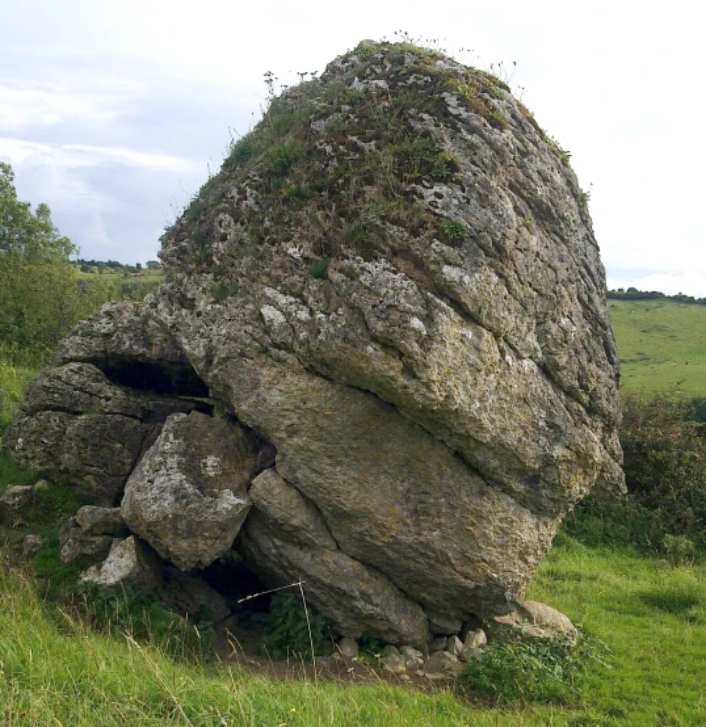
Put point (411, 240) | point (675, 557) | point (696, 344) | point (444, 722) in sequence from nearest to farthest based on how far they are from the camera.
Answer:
point (444, 722)
point (411, 240)
point (675, 557)
point (696, 344)

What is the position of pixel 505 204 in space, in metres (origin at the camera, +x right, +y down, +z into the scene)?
(2.41, -2.51, 10.54)

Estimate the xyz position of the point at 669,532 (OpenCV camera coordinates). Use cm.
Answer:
(841, 447, 1795)

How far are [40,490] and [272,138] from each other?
317 inches

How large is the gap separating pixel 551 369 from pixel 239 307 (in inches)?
205

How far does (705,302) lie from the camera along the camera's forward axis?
78729 mm

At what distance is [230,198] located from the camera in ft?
38.7

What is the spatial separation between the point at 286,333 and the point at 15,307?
1939 centimetres

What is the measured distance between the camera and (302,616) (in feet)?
35.1

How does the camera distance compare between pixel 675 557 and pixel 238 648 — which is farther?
pixel 675 557

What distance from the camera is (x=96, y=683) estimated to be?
6.66m

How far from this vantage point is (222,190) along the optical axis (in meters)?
12.3

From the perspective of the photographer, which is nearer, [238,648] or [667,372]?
[238,648]

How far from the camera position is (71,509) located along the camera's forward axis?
40.8ft

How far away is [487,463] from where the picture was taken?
10351 millimetres

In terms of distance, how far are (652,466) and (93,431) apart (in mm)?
15733

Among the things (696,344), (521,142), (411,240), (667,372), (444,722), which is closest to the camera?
(444,722)

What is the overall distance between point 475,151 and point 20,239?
39986 mm

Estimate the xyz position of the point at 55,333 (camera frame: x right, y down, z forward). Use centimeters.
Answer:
(-1141, -114, 2536)

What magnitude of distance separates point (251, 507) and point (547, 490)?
4.82 meters

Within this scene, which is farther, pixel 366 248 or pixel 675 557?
pixel 675 557

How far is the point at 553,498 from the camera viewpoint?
10938 mm

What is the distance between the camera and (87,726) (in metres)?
5.70
